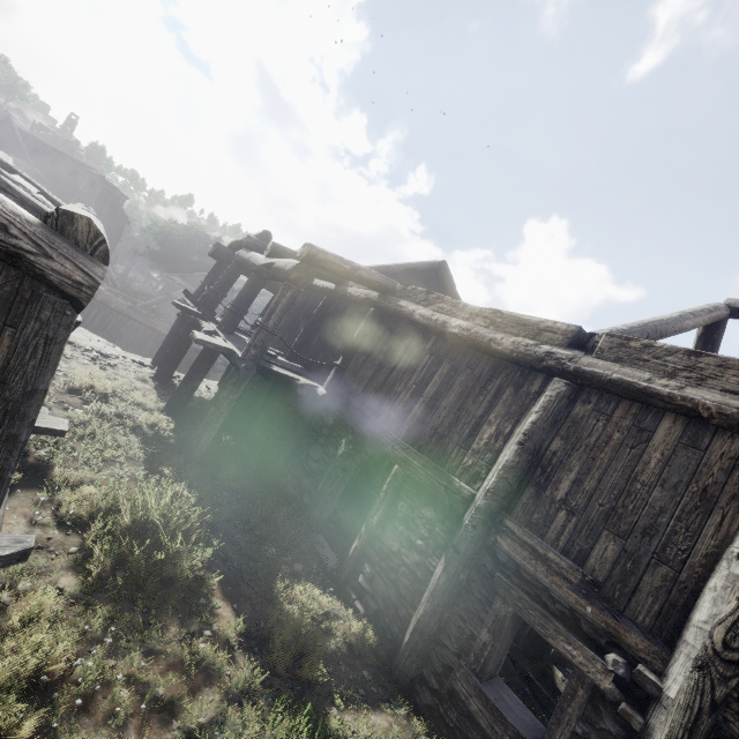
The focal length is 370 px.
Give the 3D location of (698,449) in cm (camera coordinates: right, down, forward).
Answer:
(354, 87, 399)

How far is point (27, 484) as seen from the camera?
4.92 meters

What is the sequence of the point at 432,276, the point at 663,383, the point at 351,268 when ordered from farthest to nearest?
the point at 432,276, the point at 351,268, the point at 663,383

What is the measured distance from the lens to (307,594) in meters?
5.41

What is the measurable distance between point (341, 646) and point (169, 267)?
59275 mm

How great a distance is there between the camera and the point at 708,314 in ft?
24.9

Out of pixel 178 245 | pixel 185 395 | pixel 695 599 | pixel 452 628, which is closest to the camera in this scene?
pixel 695 599

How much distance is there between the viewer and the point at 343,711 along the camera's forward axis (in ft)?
13.6

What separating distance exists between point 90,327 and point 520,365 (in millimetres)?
28900

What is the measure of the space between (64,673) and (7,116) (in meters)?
52.8

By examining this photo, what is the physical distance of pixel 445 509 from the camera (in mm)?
5621

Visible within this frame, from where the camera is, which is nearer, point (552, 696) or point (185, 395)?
point (552, 696)

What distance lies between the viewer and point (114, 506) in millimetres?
5090

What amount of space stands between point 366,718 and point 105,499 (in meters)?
4.28

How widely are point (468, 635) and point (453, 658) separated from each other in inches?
13.9

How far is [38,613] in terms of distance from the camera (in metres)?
3.40

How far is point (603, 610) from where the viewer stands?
396cm

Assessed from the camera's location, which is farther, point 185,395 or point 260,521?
point 185,395

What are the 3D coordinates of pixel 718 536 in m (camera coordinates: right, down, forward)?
(3.43, 1.64, 3.62)

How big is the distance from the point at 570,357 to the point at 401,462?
3.18 meters

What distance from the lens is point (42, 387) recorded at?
3061 mm

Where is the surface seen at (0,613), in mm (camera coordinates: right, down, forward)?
(-3366, 2228, 3371)

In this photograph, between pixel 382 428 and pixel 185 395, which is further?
pixel 185 395
